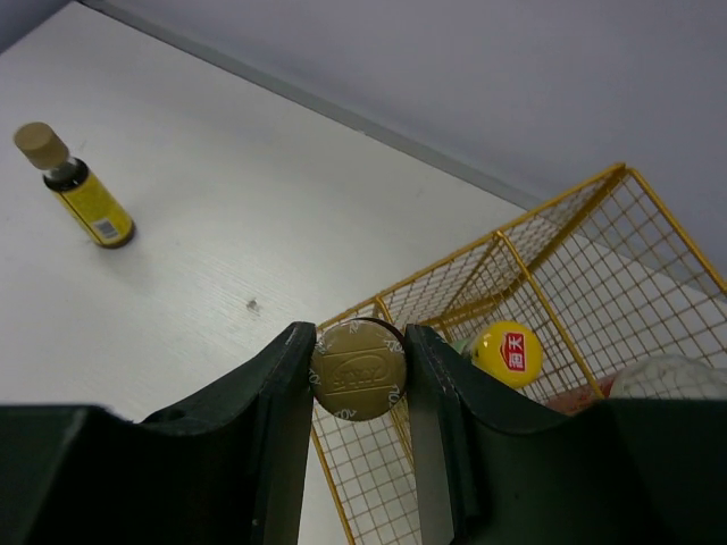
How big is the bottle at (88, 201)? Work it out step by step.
Physical span: about 14.5 cm
Opposite edges: (24, 126), (124, 243)
Span in the image = sqrt((124 - 24)^2 + (243 - 126)^2) = 154 px
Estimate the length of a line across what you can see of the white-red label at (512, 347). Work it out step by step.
Physical span: about 1.8 cm
Opposite edges: (512, 333), (512, 370)
Span in the image = 370 - 333 = 37 px
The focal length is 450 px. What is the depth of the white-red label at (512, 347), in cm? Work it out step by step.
Depth = focal length * physical span / span in the image = 450 * 1.8 / 37 = 21.9 cm
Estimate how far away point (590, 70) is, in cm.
39.9
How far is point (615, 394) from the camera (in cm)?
24.6
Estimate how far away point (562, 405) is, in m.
0.296
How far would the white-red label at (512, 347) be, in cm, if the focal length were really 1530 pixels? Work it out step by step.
Depth = focal length * physical span / span in the image = 1530 * 1.8 / 37 = 74.4 cm
